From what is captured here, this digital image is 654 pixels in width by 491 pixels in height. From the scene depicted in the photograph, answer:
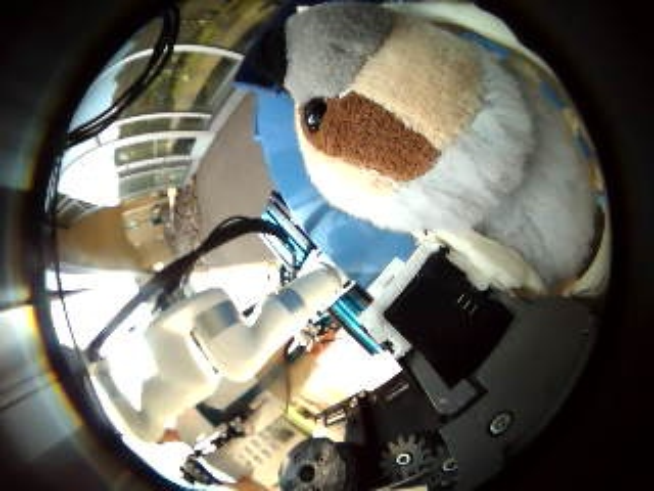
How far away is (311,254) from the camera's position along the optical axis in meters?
0.433

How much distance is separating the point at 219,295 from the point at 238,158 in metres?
2.103

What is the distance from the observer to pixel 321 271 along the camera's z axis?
40.3 centimetres

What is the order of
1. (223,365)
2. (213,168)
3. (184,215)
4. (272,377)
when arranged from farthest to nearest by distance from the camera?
1. (184,215)
2. (213,168)
3. (272,377)
4. (223,365)

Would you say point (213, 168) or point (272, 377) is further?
point (213, 168)

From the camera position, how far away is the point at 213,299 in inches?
9.10

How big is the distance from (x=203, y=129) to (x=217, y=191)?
3.506 feet

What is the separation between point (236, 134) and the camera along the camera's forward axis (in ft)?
5.305

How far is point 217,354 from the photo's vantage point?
7.39 inches

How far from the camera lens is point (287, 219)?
453 millimetres

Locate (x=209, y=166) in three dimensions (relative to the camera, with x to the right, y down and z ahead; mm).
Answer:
(-2193, -1413, 2295)

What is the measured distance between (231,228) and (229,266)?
9.835ft

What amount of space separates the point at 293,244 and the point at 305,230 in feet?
0.363

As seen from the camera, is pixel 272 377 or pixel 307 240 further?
pixel 272 377

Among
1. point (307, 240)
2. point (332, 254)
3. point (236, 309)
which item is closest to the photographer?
point (236, 309)

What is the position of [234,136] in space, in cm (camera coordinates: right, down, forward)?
(-125.6, -144.2, 165.3)

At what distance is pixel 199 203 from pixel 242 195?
2.347 metres

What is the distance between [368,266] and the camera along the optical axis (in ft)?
0.996

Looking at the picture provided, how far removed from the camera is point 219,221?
2.454 m

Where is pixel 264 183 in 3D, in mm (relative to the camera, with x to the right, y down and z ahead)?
(-651, -622, 1517)

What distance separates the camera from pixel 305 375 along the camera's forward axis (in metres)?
0.663

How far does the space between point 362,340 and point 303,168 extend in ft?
1.661
